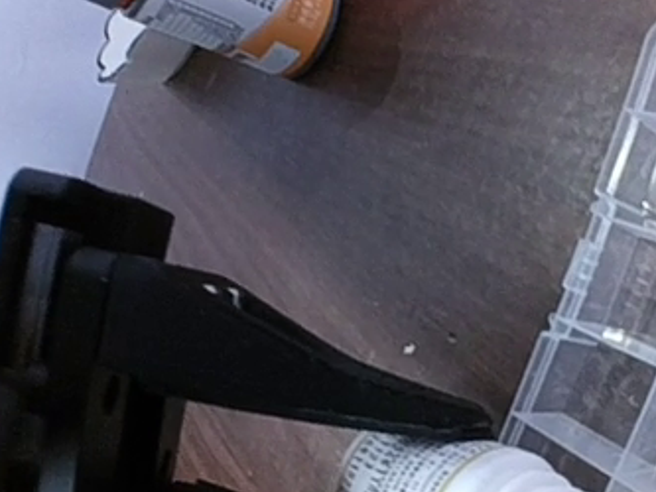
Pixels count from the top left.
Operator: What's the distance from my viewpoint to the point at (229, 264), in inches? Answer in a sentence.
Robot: The distance between the camera and the point at (229, 264) comes out to 12.8 inches.
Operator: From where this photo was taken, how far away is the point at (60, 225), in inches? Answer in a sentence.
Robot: The camera is separated from the point at (60, 225) by 4.9 inches.
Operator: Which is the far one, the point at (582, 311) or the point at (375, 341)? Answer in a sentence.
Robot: Between the point at (375, 341) and the point at (582, 311), the one that lies farther from the camera is the point at (375, 341).
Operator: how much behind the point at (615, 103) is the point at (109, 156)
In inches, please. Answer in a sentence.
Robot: Measured from the camera, the point at (109, 156) sits behind the point at (615, 103) by 16.0 inches.
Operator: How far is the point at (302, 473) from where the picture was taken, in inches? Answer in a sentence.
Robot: The z-distance from the camera to the point at (302, 473) is 9.6 inches.
